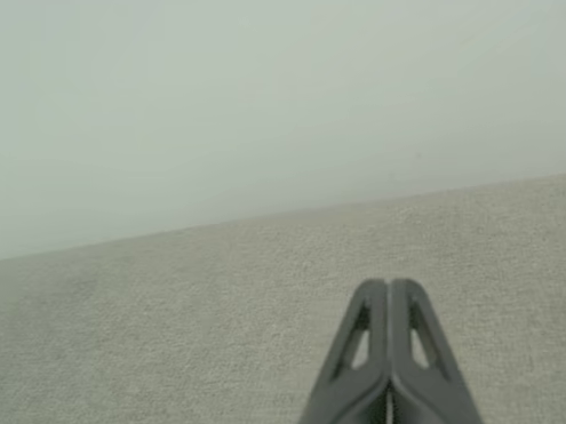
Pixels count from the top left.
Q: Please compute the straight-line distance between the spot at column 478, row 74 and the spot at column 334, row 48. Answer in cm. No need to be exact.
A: approx. 16 centimetres
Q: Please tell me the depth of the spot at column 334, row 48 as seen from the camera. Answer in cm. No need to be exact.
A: approx. 64 centimetres
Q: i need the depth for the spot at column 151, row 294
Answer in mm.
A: approx. 462 millimetres
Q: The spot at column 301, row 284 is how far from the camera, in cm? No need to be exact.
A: approx. 40 centimetres
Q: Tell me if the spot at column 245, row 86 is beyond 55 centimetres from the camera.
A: yes
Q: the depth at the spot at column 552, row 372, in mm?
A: approx. 256 millimetres
